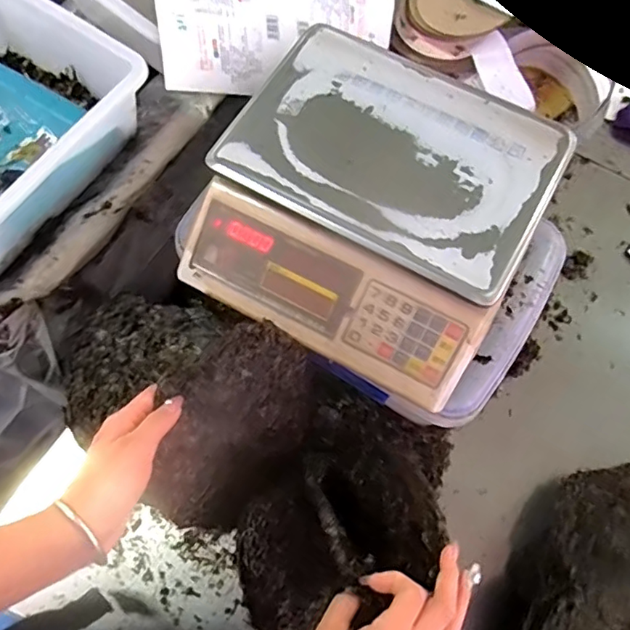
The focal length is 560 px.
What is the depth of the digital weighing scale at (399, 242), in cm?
59.3
